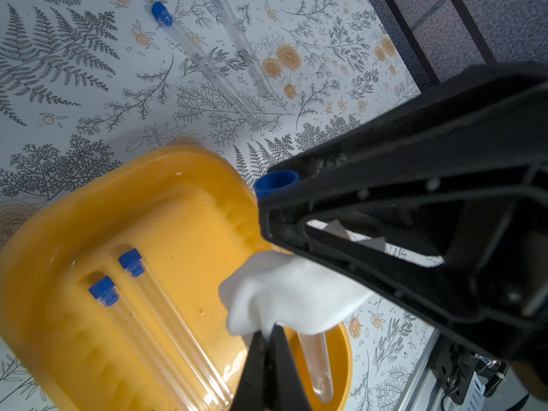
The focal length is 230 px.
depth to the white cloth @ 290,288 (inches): 3.7
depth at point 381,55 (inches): 17.9
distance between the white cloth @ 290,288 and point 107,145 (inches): 8.6
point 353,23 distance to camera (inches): 17.1
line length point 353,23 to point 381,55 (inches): 3.0
